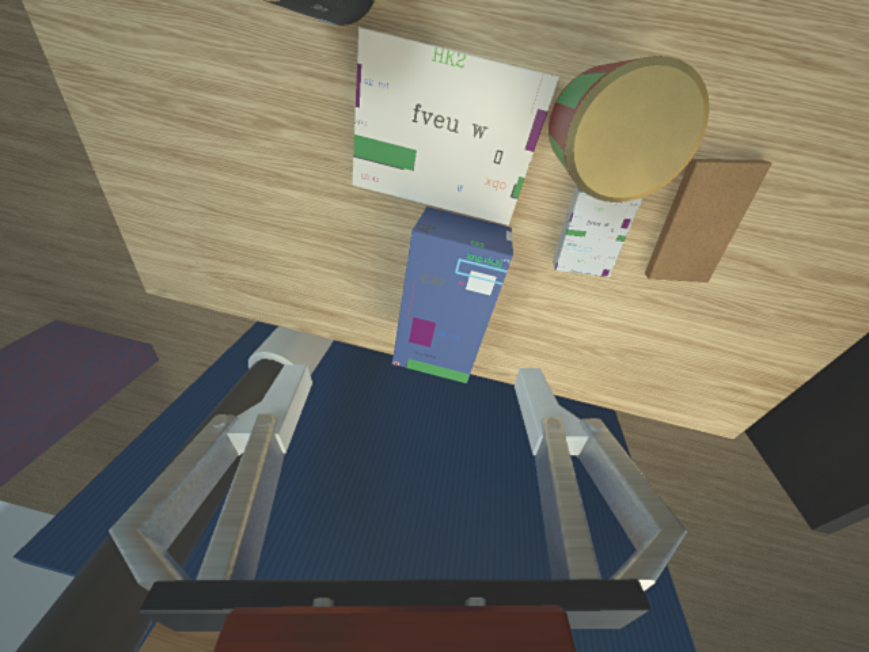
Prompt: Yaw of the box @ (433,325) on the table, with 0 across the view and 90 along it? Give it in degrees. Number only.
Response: 79

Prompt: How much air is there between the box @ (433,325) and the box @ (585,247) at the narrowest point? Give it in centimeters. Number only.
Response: 5

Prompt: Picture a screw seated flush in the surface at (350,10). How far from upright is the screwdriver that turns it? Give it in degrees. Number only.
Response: 90

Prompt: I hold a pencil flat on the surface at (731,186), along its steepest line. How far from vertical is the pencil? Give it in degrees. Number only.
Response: 90

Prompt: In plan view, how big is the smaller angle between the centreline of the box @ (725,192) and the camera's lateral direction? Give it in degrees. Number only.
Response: 89

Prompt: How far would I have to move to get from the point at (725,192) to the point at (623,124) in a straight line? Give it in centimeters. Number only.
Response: 17

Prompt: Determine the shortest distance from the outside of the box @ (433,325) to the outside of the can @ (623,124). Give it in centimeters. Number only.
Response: 7

